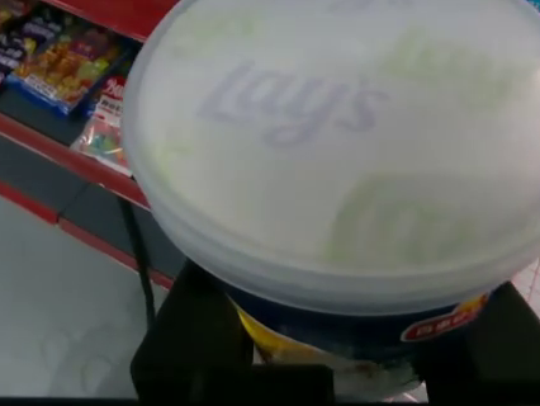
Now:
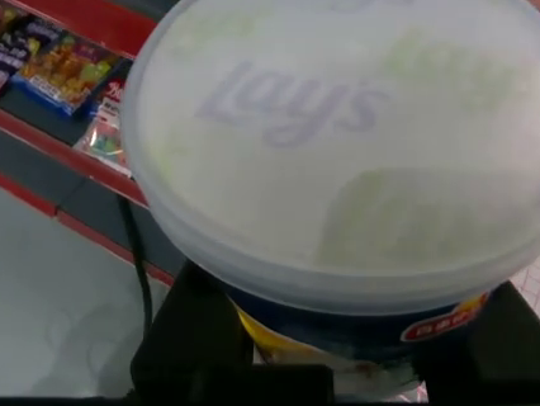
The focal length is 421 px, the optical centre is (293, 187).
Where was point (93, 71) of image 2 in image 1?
[90, 69]
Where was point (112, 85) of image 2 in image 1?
[109, 83]
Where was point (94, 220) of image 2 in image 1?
[96, 226]
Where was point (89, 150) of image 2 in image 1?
[86, 149]
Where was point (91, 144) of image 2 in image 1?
[89, 143]
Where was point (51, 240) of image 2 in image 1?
[53, 248]
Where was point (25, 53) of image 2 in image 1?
[21, 53]
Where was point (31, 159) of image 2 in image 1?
[31, 165]
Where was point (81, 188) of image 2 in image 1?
[83, 194]
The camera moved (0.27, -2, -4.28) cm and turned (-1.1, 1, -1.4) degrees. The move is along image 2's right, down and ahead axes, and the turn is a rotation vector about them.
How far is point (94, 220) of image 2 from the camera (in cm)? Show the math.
Match in image 1: (96, 226)
Lens distortion: small
Corrected for the turn = (96, 226) rotated by (1.1, -1, 1.4) degrees = (86, 213)
Parallax in x = 86 - 94 = -8 px, too small to triangulate
Depth ≈ 111.4 cm
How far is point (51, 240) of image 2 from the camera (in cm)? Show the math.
Match in image 1: (53, 248)
Lens distortion: small
Corrected for the turn = (53, 248) rotated by (1.1, -1, 1.4) degrees = (42, 234)
Parallax in x = 42 - 51 = -9 px, too small to triangulate
Depth ≈ 119.1 cm
